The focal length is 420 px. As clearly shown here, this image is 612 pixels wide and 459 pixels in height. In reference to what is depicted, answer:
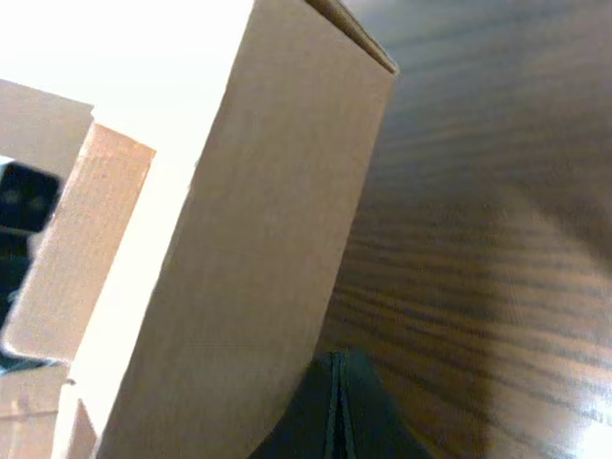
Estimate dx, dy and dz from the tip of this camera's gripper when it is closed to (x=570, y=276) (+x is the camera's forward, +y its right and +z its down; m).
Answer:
(0.030, 0.076, -0.020)

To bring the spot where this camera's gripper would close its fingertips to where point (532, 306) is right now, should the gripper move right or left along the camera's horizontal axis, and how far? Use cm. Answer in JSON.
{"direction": "right", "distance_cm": 6.9}

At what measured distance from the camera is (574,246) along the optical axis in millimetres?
125

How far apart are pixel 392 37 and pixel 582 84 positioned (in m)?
0.10

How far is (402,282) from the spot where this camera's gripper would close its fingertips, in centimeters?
9.4

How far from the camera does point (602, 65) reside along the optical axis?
0.407 feet

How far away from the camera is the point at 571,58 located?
0.433 ft

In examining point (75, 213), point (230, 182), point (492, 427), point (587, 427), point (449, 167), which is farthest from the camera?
point (75, 213)

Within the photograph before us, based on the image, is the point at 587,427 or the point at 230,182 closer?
the point at 230,182

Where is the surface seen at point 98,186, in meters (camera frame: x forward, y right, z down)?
(0.218, -0.105, -0.022)

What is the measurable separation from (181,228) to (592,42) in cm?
14.1

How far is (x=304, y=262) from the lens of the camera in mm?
94

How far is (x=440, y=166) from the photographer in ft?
0.56

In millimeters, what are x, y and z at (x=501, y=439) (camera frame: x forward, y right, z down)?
(136, 67, 72)

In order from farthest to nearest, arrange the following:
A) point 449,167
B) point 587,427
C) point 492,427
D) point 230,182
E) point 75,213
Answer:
point 75,213 → point 449,167 → point 492,427 → point 587,427 → point 230,182

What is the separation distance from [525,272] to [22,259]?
280mm

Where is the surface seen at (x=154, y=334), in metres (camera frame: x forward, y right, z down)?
(0.075, -0.026, 0.019)

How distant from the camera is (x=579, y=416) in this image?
118 millimetres

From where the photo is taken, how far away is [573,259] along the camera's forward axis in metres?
0.12

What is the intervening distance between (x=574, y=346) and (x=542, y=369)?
0.52 inches

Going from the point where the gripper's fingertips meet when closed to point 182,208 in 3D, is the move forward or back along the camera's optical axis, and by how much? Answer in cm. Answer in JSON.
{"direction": "back", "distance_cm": 1.9}

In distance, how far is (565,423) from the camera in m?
0.12

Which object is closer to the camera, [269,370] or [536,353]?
[269,370]

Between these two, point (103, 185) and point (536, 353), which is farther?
point (103, 185)

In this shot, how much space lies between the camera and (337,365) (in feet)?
0.27

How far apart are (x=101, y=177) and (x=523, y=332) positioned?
0.21 metres

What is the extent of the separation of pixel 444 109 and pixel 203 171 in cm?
13.1
